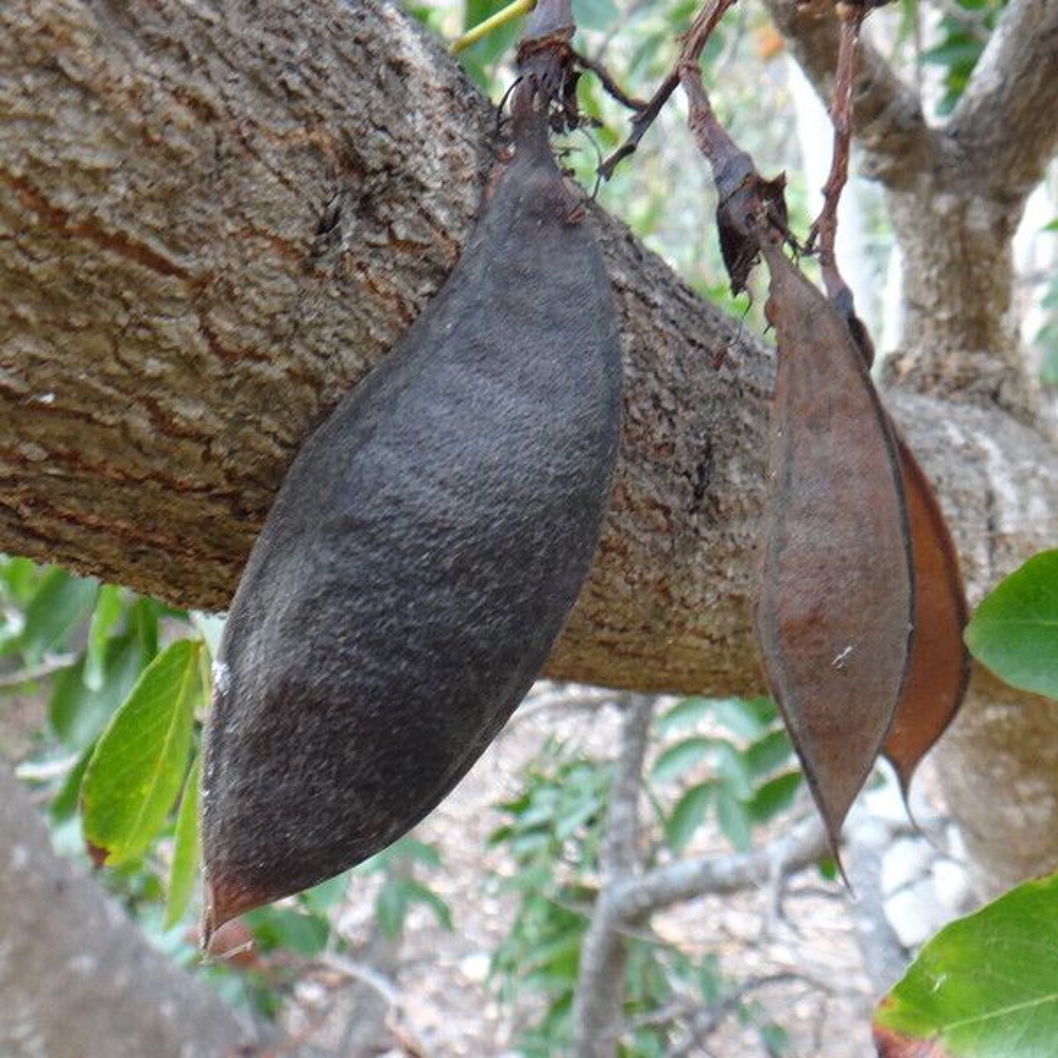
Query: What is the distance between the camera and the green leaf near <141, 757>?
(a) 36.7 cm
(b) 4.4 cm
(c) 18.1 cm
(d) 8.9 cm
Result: (a) 36.7 cm
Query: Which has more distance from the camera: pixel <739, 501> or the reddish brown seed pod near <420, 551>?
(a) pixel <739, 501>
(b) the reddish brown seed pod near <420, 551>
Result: (a) pixel <739, 501>
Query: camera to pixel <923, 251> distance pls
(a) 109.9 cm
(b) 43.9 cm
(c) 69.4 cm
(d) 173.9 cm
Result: (b) 43.9 cm
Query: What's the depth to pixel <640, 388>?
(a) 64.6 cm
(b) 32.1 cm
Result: (b) 32.1 cm
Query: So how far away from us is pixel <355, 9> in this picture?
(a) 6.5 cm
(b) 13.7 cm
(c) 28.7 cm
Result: (c) 28.7 cm
